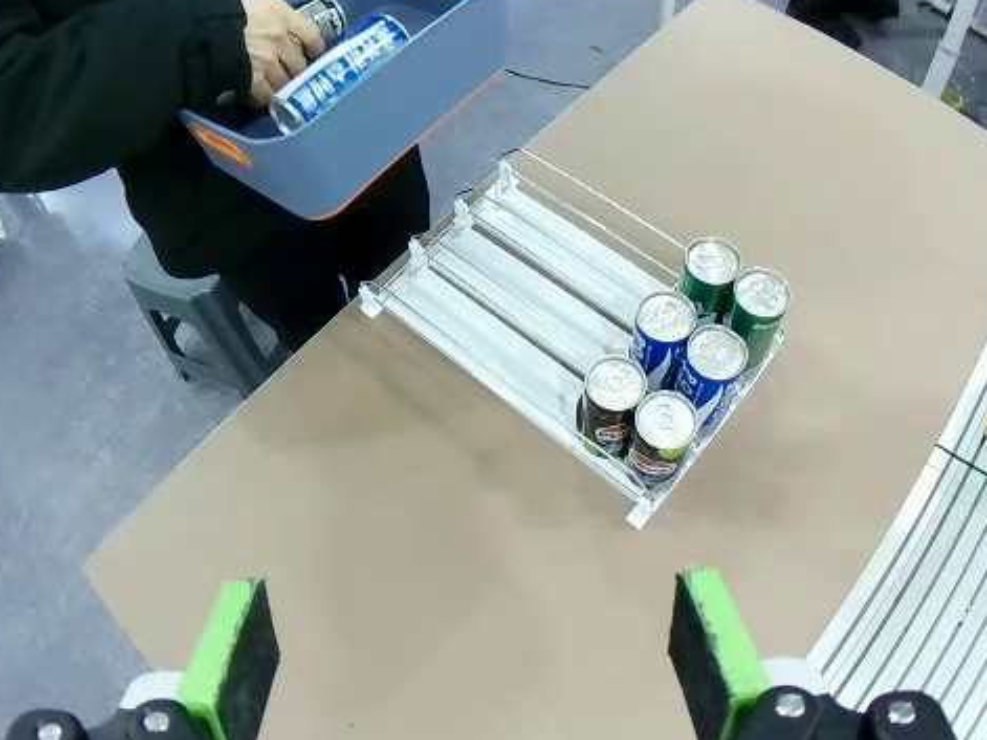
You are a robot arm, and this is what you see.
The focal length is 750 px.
For the cans, is its width over 0.03 m? (Y/N)
Y
For this image, determine the depth of the blue can. I need it in m. Reply in plain English.
The blue can lies at roughly 0.578 m from the camera.
Out of the dispenser and the cans, which one is the farther away? Reply in plain English.
When the dispenser and the cans are compared by camera distance, the farther is the dispenser.
Let me check the distance from the blue can at (x=338, y=74) to the cans at (x=694, y=363). I need it in m. Reply in plain English.
Measured point to point, the blue can and the cans are 0.374 m apart.
